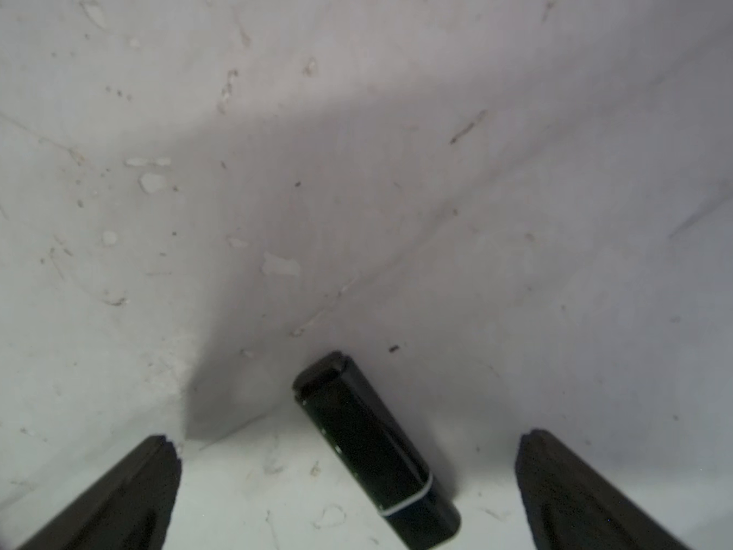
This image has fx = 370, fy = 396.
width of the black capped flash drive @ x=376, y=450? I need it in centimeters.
1.7 centimeters
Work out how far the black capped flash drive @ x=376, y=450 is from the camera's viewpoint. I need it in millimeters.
92 millimeters
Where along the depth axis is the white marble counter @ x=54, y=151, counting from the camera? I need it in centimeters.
8.9 centimeters
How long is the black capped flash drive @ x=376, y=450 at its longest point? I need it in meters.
0.058 meters
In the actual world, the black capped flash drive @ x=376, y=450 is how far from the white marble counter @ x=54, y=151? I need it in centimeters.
10.5 centimeters
